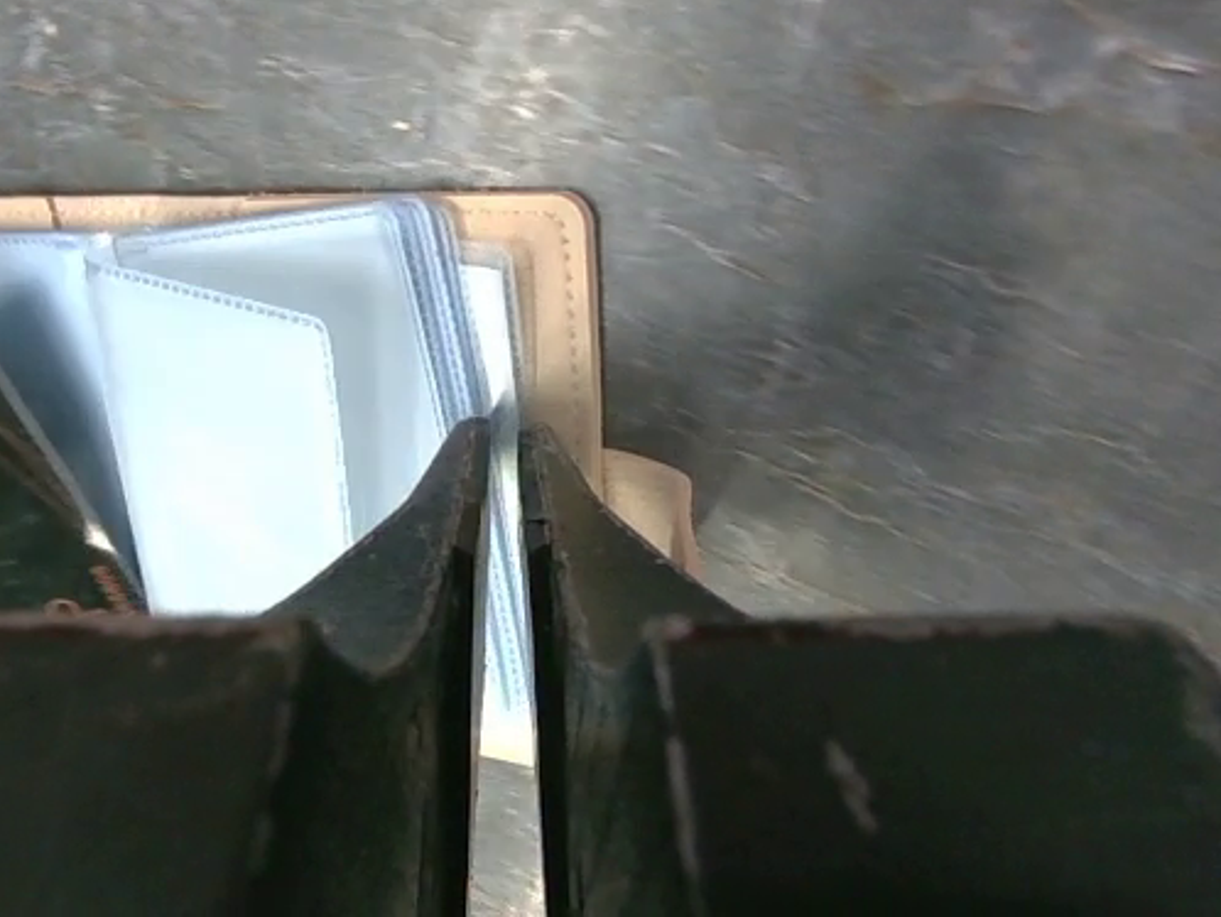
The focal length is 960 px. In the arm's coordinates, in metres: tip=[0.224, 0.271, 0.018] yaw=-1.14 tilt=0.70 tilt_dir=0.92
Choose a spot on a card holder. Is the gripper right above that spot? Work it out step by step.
Card holder: pixel (221, 403)
Where the gripper would land: (520, 426)
Offset right in the image ≈ -0.054 m
Offset up in the image ≈ 0.000 m
Image right, in the arm's axes = (cos(yaw), sin(yaw)) = (cos(-1.14), sin(-1.14)) = (0.418, -0.909)
Image up, in the arm's axes = (-sin(yaw), cos(yaw)) = (0.909, 0.418)
Move = offset right × image right + offset up × image up = -0.054 × (0.418, -0.909) + 0.000 × (0.909, 0.418) = (-0.023, 0.049) m
Target = tip + move = (0.224, 0.271) + (-0.023, 0.049) = (0.201, 0.320) m
Length of the move = √((-0.023)² + 0.049²) = 0.054 m
Lined up (within 0.02 m)? 0.054 ≥ 0.02, so no
